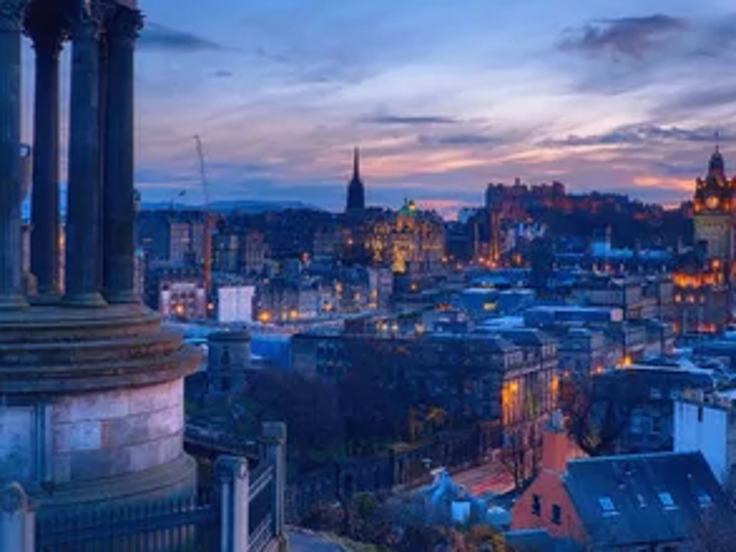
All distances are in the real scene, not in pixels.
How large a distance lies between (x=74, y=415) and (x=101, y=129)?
18.0 feet

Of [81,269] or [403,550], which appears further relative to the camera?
[403,550]

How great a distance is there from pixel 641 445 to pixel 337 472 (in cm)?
1841

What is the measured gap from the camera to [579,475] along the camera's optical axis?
44.3 m

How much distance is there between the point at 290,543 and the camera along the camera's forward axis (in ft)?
72.4

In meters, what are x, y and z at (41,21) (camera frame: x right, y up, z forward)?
(-5.69, 4.45, 21.55)

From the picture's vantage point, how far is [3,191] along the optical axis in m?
18.9

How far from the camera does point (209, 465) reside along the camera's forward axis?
23946mm

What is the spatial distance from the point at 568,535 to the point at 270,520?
80.3 ft

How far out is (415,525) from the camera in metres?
31.3

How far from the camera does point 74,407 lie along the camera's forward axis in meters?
18.1

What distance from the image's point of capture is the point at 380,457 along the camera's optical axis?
77326 mm

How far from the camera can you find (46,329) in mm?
18377

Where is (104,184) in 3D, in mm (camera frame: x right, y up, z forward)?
(-4503, 1571, 21208)

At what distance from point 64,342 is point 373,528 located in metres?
15.2

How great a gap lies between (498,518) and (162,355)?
29706 millimetres

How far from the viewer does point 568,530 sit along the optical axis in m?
43.2

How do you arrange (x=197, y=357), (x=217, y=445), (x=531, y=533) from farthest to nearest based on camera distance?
(x=531, y=533)
(x=217, y=445)
(x=197, y=357)

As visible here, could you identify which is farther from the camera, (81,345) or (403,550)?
(403,550)

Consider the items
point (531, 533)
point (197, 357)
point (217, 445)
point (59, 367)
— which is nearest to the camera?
point (59, 367)

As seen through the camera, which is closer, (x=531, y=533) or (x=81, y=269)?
(x=81, y=269)

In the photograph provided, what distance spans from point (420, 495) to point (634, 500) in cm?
1188

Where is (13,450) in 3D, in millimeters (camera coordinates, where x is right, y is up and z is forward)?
(-5016, -2467, 17801)
